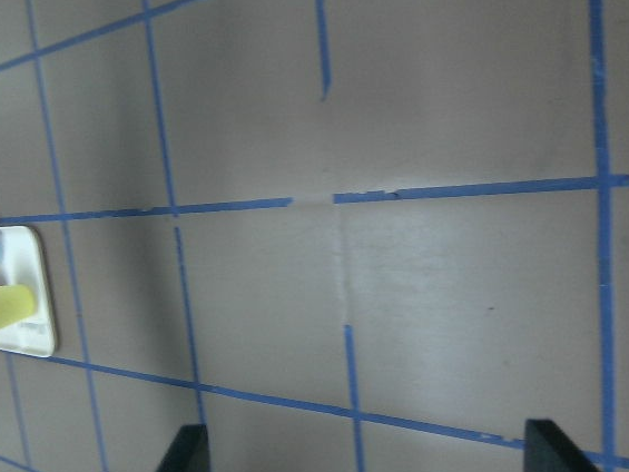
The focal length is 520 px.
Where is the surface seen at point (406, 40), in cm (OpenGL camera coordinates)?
(8.6, 18.1, -48.1)

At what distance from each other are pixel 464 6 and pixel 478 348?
0.309 m

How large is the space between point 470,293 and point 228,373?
1.103 ft

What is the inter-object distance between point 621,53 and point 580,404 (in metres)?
0.291

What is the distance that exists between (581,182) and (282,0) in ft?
1.134

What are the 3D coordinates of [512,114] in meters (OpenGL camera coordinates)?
(0.169, 0.104, -0.441)

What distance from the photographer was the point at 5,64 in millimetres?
826

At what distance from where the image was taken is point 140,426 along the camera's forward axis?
2.544ft

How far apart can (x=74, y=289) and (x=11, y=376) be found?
287mm

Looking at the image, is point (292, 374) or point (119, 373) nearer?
point (292, 374)

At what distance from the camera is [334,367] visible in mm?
574

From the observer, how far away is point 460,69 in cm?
45.9

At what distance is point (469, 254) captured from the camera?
1.564 feet

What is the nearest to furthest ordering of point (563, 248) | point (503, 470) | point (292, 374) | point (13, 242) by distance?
point (563, 248) → point (503, 470) → point (292, 374) → point (13, 242)

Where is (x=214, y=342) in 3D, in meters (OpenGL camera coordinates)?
(-0.129, -0.137, -0.669)

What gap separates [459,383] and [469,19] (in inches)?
13.20

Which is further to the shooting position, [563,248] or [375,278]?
[375,278]

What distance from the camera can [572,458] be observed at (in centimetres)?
11.9

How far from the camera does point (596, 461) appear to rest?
0.442 m

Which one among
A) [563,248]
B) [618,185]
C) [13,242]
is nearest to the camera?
[618,185]

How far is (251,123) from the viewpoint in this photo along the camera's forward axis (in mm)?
588

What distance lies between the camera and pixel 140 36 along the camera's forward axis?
0.659 metres

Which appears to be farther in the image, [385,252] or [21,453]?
[21,453]
